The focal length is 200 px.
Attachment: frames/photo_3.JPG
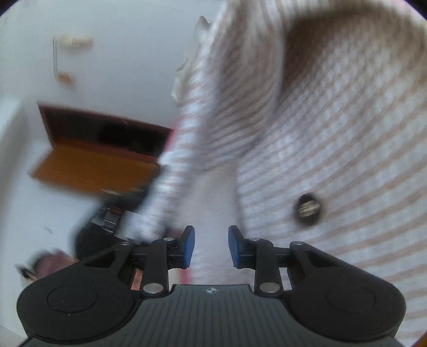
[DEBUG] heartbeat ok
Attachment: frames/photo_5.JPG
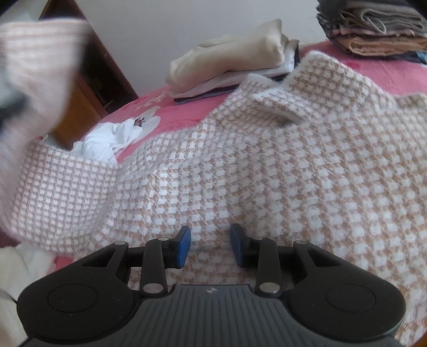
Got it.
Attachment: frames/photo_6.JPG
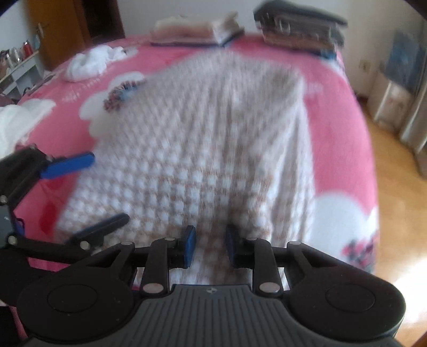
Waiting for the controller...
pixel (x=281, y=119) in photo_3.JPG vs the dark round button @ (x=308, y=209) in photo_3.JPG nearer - the dark round button @ (x=308, y=209) in photo_3.JPG
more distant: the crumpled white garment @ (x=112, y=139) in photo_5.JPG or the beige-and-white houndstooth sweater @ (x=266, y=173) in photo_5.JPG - the crumpled white garment
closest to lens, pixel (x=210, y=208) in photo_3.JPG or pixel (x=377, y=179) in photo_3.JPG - pixel (x=377, y=179) in photo_3.JPG
